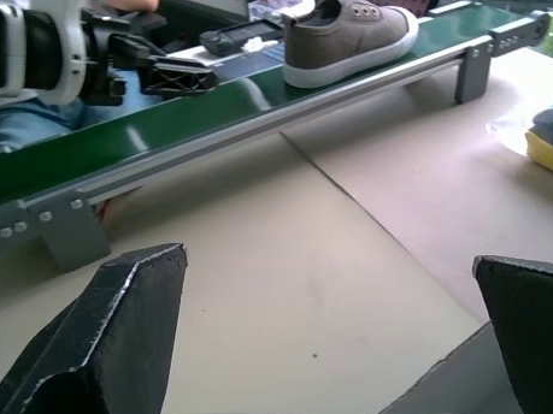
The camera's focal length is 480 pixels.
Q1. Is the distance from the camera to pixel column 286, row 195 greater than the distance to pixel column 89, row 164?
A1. Yes

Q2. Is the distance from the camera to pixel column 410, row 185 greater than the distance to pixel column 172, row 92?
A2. Yes

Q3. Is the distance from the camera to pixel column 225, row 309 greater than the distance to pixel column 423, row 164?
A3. No

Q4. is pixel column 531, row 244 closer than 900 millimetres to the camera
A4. Yes

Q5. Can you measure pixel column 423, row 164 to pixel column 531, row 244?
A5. 133 millimetres

